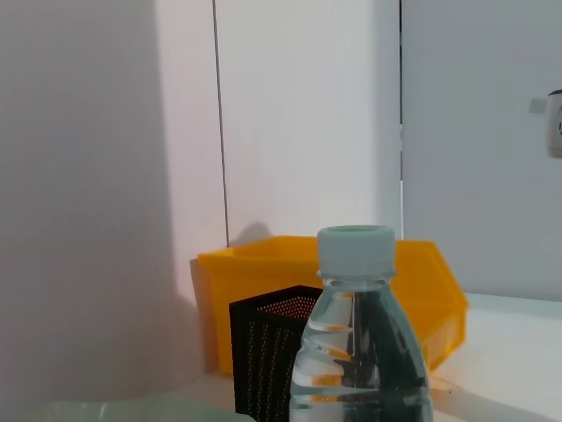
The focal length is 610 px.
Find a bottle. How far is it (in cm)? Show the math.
Pixel: (360, 403)
Edge pixels: (297, 355), (422, 355)
Size in pixels = 422 - 297 = 125 px
Real size: about 5.0 cm
Depth = focal length * real size / size in pixels = 610 * 5.0 / 125 = 24.4 cm
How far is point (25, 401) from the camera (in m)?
0.449
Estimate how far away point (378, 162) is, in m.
0.901
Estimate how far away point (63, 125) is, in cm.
46.4
